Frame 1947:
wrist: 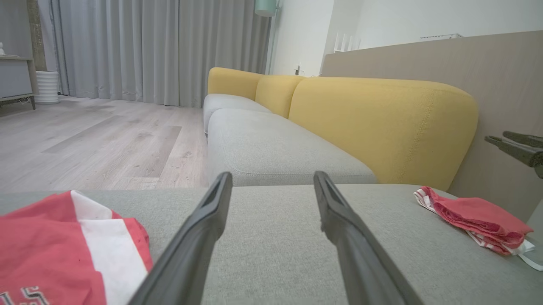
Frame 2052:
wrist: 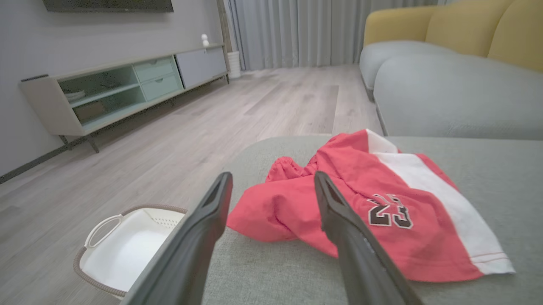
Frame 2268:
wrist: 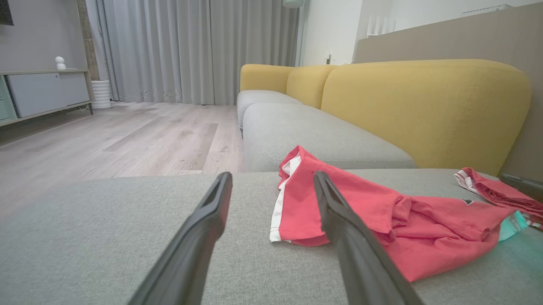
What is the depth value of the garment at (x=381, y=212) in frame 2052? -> Looks like 0.181m.
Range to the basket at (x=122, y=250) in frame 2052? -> Around 0.582m.
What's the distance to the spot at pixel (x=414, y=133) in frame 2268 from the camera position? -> It's about 0.773m away.
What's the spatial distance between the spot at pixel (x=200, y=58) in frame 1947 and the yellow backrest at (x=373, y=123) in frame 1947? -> I get 3.148m.
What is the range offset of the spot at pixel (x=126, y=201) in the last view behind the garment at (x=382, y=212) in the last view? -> Estimated 0.069m.
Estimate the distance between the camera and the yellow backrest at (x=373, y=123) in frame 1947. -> It's roughly 0.832m from the lens.
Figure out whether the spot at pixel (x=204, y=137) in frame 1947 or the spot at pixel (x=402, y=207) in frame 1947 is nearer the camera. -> That's the spot at pixel (x=402, y=207) in frame 1947.
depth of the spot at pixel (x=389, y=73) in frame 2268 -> Estimated at 0.933m.
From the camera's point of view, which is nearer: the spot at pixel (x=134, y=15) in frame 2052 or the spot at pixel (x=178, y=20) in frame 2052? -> The spot at pixel (x=134, y=15) in frame 2052, by the look of it.
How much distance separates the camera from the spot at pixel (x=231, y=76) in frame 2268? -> About 3.424m.
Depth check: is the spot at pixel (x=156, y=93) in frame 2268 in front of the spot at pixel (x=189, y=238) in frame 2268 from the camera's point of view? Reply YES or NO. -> NO
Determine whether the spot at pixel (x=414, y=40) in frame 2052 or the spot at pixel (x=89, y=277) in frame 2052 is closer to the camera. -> It looks like the spot at pixel (x=89, y=277) in frame 2052 is nearer.
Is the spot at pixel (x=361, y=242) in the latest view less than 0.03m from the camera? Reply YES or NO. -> NO
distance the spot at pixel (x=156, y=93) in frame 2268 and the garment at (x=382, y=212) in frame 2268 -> roughly 3.862m
